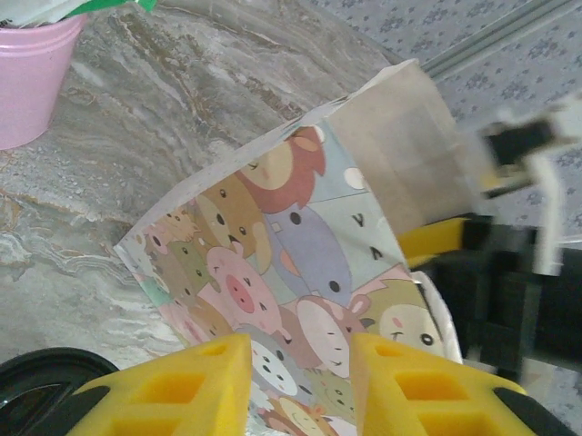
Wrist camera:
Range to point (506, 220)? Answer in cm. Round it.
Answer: 73 cm.
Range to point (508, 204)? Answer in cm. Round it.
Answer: 73 cm.
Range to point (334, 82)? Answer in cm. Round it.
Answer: 60 cm.
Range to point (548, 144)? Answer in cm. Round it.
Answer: 14 cm.
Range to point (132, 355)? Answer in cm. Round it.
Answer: 31 cm.
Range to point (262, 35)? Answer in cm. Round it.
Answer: 51 cm.
